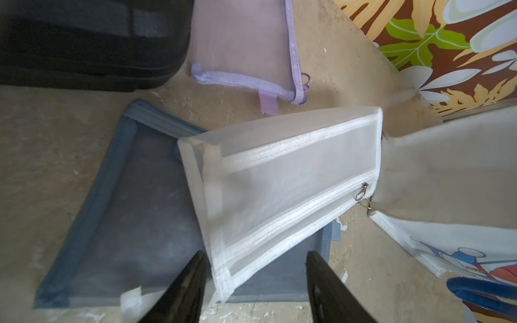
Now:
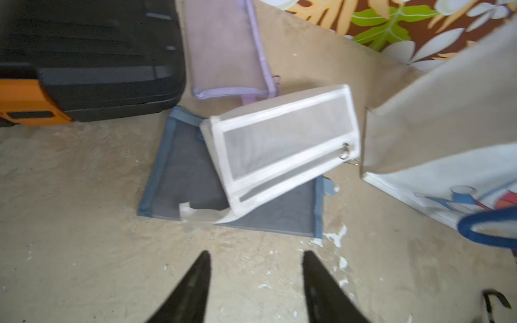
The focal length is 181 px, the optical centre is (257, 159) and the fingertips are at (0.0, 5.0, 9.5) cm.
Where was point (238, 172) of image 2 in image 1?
[234, 233]
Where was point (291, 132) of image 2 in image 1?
[312, 166]
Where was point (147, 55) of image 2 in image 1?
out of view
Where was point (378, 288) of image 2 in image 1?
out of view
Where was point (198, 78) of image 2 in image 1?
[201, 48]
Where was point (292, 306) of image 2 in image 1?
out of view
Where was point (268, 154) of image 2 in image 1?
[279, 200]
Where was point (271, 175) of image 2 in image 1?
[278, 230]
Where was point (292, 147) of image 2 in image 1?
[309, 187]
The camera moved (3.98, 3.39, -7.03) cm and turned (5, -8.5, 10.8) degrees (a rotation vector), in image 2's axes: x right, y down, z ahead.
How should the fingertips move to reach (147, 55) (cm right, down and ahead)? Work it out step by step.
In image 1: out of view, so can't triangulate
Depth by eye ≈ 15.4 cm
Right of the camera ≈ -9.4 cm
Down from the camera ≈ -8.3 cm
Offset = (right, down, depth) − fingertips = (-9.4, -8.3, 15.4) − (0.0, 5.0, 9.5) = (-9.4, -13.3, 5.9) cm
Is that point where the fingertips would close? no
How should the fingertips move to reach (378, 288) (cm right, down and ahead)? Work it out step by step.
In image 1: out of view, so can't triangulate
Depth by eye ≈ 26.0 cm
Right of the camera ≈ 17.5 cm
Down from the camera ≈ 17.3 cm
Offset = (right, down, depth) − fingertips = (17.5, 17.3, 26.0) − (0.0, 5.0, 9.5) = (17.5, 12.3, 16.5) cm
Is that point where the fingertips would close? no
